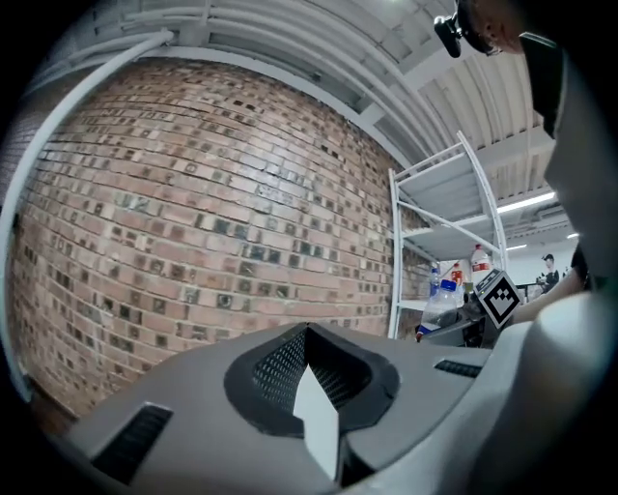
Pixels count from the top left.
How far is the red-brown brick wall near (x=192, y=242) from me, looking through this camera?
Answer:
Roughly 40.4 cm.
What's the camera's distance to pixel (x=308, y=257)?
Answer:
Pixel (x=308, y=257) sits about 59.9 cm away.
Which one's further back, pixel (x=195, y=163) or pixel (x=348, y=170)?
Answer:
Looks like pixel (x=348, y=170).
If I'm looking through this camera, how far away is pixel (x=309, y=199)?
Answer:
Approximately 64.6 cm.
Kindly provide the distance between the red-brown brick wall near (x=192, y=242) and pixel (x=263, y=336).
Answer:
Roughly 48.3 cm in a straight line.
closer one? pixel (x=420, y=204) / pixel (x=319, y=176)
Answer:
Pixel (x=319, y=176) sits closer.
